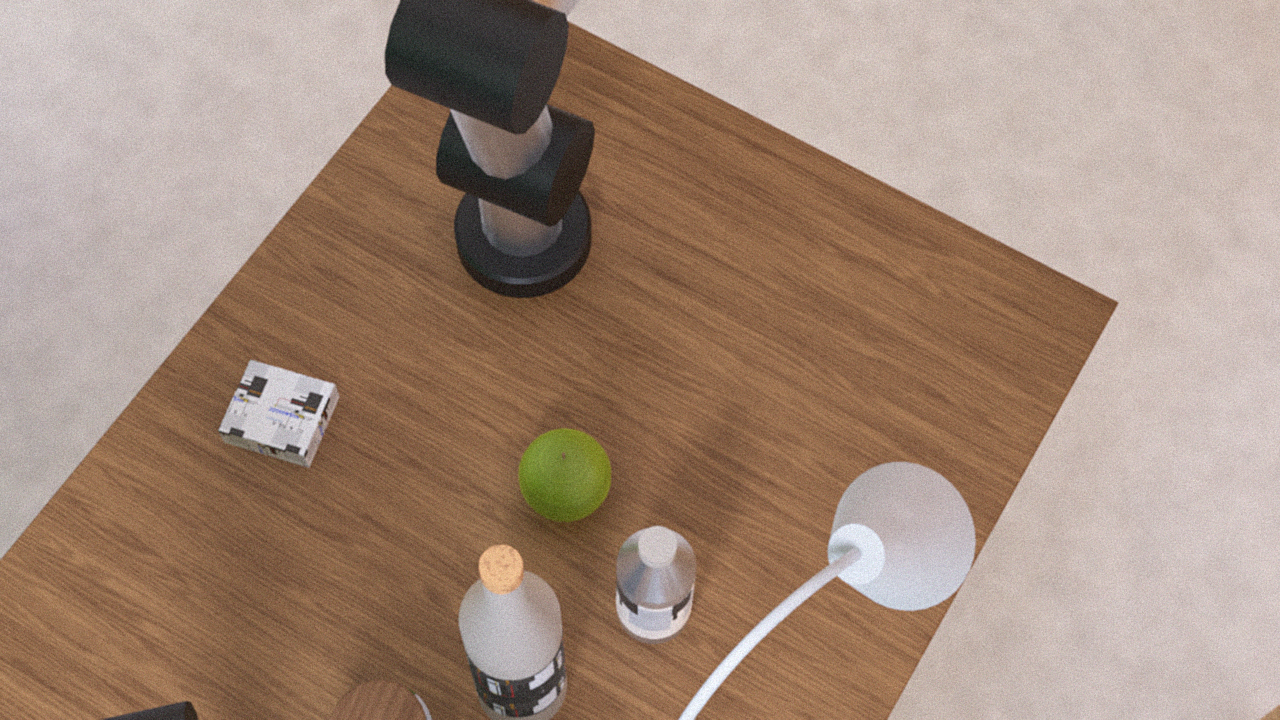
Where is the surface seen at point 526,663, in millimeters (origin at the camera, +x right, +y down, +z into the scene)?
(-83, 223, 1269)

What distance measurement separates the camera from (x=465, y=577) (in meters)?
1.49

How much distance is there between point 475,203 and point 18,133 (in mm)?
1351

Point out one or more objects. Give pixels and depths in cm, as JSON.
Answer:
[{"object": "bottle", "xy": [655, 584], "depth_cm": 135.9}]

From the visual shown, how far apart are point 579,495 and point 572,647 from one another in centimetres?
13.0

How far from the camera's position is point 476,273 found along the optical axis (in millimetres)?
1599

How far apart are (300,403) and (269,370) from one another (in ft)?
0.15

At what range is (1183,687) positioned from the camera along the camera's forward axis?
7.599 feet

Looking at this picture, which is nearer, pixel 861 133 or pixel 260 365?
pixel 260 365

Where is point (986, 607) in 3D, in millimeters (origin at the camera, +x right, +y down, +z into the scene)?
(474, 339, 2362)

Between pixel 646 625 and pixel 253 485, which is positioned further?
pixel 253 485

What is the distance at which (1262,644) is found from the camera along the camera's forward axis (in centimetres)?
234.4

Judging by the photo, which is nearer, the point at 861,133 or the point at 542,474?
the point at 542,474

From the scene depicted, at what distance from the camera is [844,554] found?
3.702ft

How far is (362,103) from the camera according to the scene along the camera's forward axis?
2713 mm

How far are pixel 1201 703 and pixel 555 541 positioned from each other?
118.7 cm

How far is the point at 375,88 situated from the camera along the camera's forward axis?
8.942 ft

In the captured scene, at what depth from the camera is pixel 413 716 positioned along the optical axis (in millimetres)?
1335
